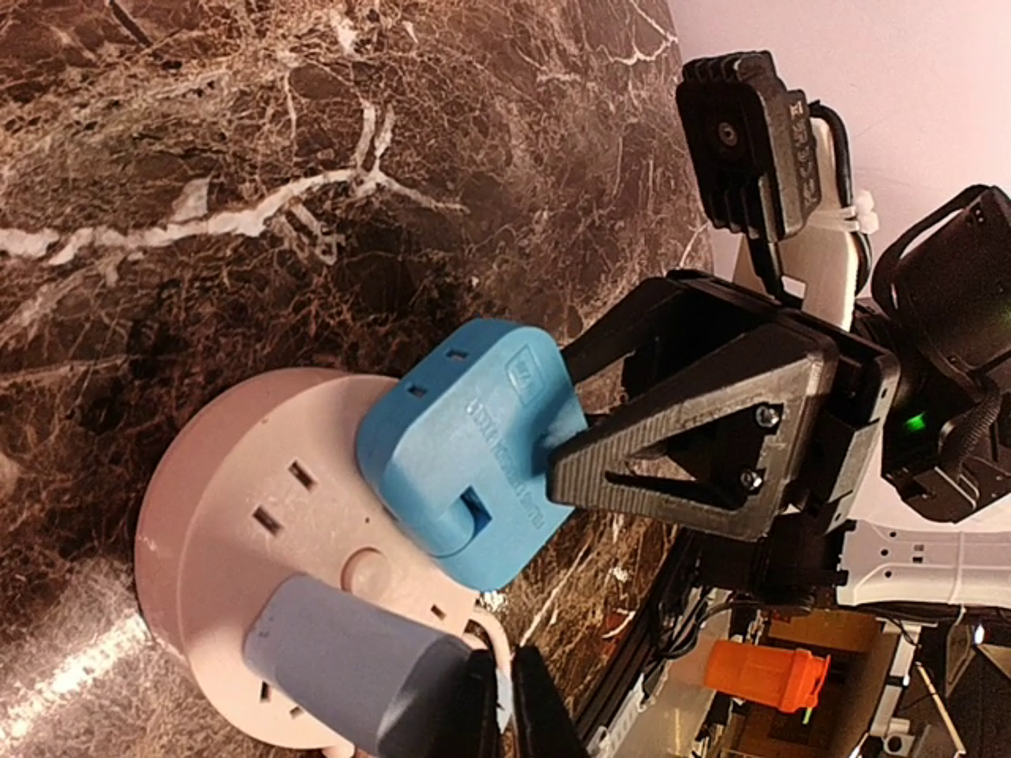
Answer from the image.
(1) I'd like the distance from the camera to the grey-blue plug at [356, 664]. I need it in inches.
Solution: About 3.4 in.
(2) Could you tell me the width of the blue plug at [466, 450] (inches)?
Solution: That'd be about 2.3 in.
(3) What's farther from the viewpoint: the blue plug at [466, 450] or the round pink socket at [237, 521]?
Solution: The blue plug is more distant.
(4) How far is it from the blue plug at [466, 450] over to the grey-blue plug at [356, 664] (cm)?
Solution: approx 5.5 cm
